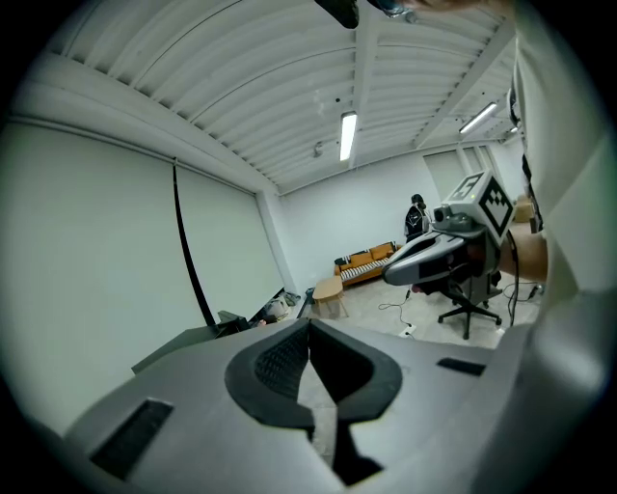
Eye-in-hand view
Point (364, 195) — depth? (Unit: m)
Approximately 3.39 m.
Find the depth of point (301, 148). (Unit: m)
Approximately 2.30 m.
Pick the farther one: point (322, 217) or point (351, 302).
Point (322, 217).
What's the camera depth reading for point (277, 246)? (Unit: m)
Approximately 2.85 m.
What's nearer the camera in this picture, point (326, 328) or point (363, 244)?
Point (326, 328).
